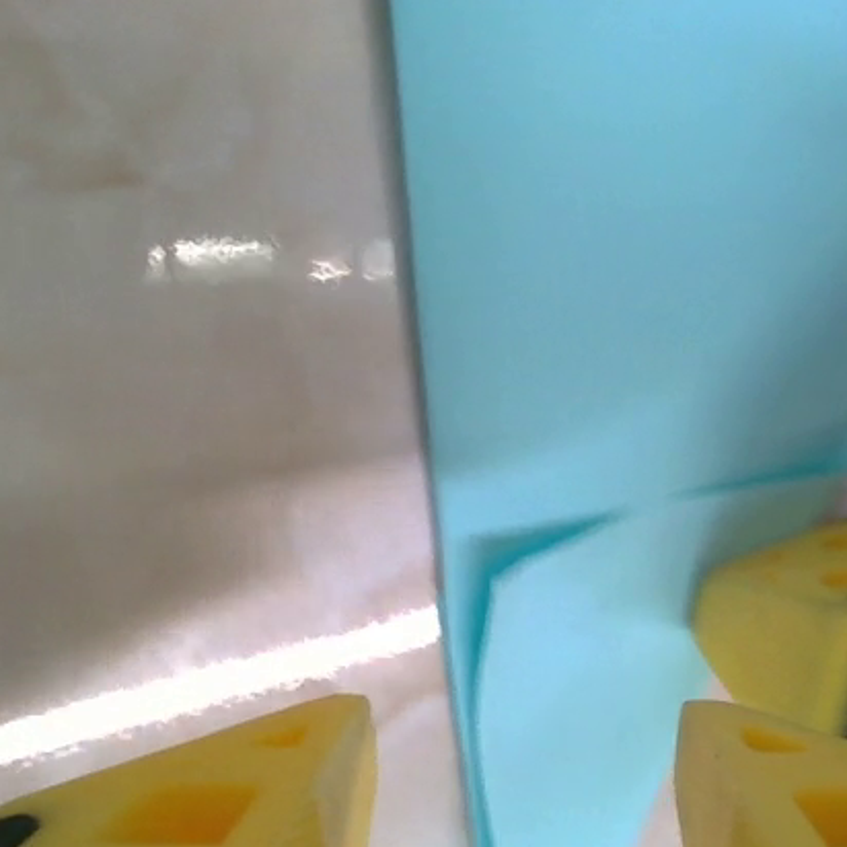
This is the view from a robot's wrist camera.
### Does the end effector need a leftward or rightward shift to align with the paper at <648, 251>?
right

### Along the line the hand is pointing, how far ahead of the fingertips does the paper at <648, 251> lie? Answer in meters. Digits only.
0.062

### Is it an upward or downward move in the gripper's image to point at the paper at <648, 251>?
up

